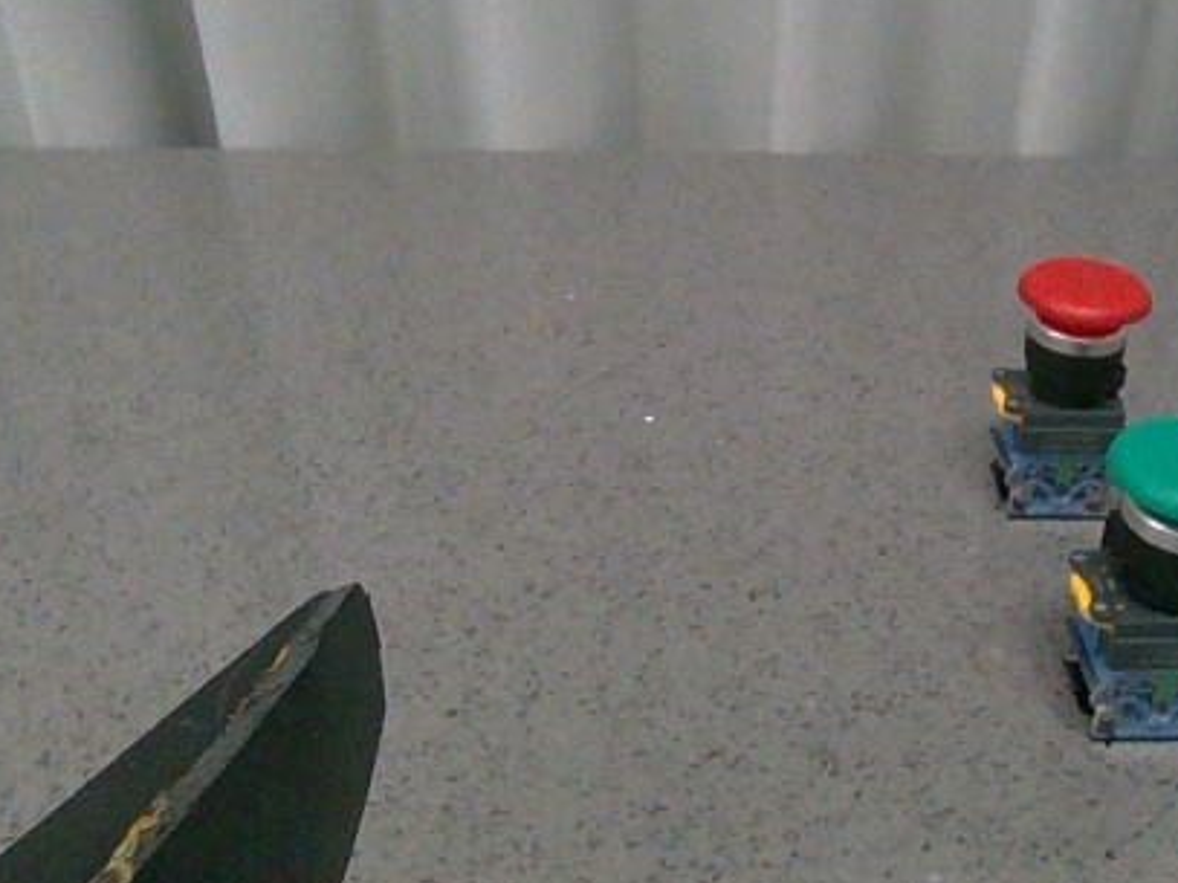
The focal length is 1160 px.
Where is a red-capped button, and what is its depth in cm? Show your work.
Position in the image: (1081, 296)
Edge pixels: (1020, 298), (1150, 298)
Apparent size = 1150 - 1020 = 130 px
Actual size: about 3.7 cm
Distance from the camera = focal length * actual size / apparent size = 1160 * 3.7 / 130 = 33.0 cm
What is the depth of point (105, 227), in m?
0.59
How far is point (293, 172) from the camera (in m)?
0.66
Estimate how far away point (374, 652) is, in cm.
10.3
